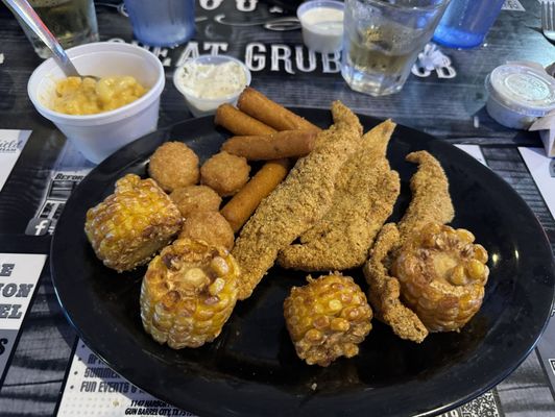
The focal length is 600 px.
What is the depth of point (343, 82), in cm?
57.8
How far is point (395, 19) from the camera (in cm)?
49.4
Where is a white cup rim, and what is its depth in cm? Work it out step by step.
Location: (104, 114)
Opposite edges: (31, 101), (164, 73)
Size in pixels = sqrt((164 - 31)**2 + (101 - 73)**2) = 136 px
Actual size ~ 9.5 cm
Depth = focal length * actual size / size in pixels = 600 * 9.5 / 136 = 41.9 cm
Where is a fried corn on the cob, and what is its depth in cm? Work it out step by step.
Location: (188, 293)
Opposite edges: (164, 342), (212, 246)
Size in pixels = sqrt((212 - 164)**2 + (342 - 246)**2) = 107 px
Actual size ~ 5.9 cm
Depth = focal length * actual size / size in pixels = 600 * 5.9 / 107 = 33.1 cm
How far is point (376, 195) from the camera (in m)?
0.413
